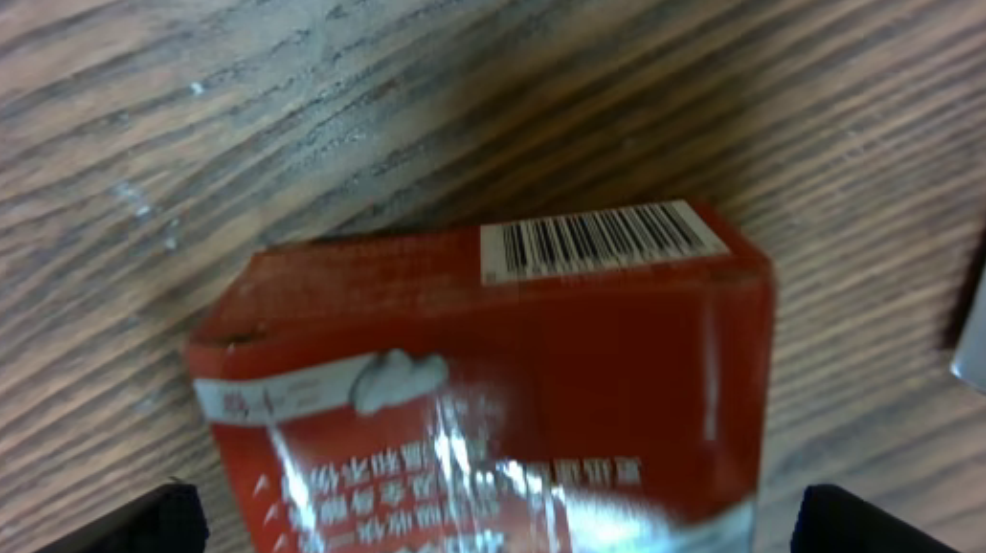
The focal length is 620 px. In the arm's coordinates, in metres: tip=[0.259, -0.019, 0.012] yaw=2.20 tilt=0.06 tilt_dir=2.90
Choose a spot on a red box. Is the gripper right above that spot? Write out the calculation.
Red box: at (481, 389)
Going straight down, the gripper lands at: (489, 519)
Offset right in the picture ≈ -0.001 m
Offset up in the picture ≈ 0.029 m
Picture right, in the arm's axes = (cos(yaw), sin(yaw)) = (cos(2.20), sin(2.20)) = (-0.589, 0.808)
Picture up, in the arm's axes = (-sin(yaw), cos(yaw)) = (-0.808, -0.589)
Move = offset right × picture right + offset up × picture up = -0.001 × (-0.589, 0.808) + 0.029 × (-0.808, -0.589) = (-0.023, -0.018) m
New position = tip + move = (0.259, -0.019) + (-0.023, -0.018) = (0.236, -0.037) m
Distance to move = √((-0.023)² + (-0.018)²) = 0.029 m
Lined up (within 0.02 m)? 0.029 ≥ 0.02, so no
